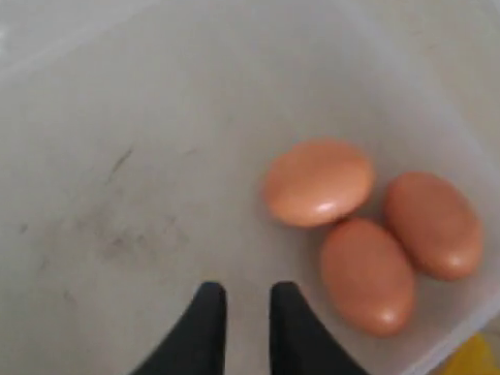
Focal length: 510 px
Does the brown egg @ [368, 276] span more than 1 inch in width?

Yes

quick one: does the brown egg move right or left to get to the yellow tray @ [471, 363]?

Right

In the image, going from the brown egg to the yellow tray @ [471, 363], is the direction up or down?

Down

